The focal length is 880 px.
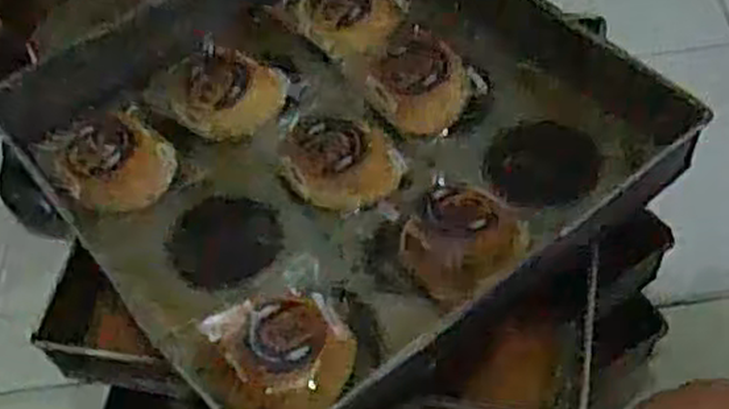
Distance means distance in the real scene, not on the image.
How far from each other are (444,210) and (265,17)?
287 millimetres

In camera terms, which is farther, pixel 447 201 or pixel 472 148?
pixel 472 148

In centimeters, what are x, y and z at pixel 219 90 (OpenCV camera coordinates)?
(-12.7, -10.0, 77.8)

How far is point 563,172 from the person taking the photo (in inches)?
27.94

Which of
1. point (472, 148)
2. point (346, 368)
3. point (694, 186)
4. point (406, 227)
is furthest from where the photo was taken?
point (694, 186)

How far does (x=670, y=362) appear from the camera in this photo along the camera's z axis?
92.3 centimetres

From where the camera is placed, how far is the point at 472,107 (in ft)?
2.454

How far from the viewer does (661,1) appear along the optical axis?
1.591m

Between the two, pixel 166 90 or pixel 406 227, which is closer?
pixel 406 227

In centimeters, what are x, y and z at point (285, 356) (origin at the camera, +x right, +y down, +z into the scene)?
(-5.3, 10.2, 59.3)

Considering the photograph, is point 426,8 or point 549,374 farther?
point 426,8

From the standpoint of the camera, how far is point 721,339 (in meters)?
0.923

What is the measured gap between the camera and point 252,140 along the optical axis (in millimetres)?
753

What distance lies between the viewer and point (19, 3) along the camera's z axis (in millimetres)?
870

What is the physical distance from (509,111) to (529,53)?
0.053 metres

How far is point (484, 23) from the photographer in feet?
2.531

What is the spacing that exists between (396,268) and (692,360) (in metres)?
0.428

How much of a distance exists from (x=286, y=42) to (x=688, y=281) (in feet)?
1.779

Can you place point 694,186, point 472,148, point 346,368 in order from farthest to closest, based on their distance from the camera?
1. point 694,186
2. point 472,148
3. point 346,368

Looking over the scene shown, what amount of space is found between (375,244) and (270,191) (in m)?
0.113

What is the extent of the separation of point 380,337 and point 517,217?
140mm

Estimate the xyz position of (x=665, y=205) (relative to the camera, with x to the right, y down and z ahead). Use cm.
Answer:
(35.3, 0.1, 103.2)

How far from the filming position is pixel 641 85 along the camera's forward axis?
2.269 feet
